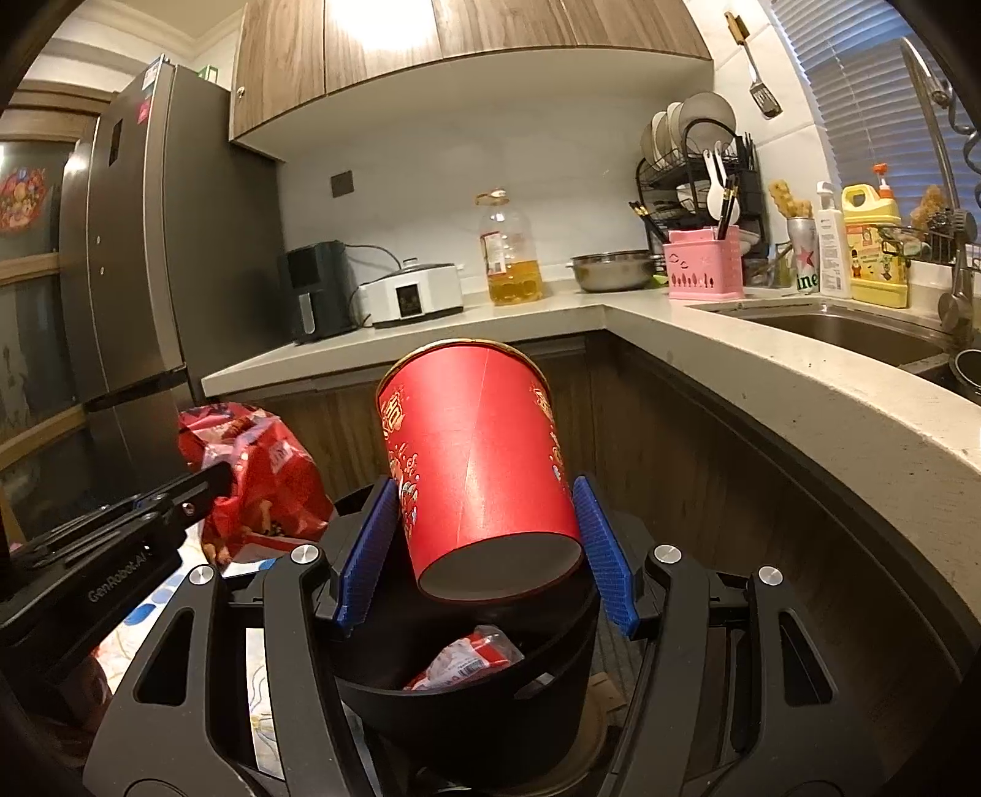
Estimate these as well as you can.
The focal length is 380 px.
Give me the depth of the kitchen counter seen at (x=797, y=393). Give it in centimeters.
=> 16.9 cm.
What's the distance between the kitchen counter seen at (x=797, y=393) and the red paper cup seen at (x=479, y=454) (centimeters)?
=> They're about 20.2 cm apart.
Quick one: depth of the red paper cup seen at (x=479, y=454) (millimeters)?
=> I'd estimate 110 mm.
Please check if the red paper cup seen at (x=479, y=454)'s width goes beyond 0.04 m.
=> yes
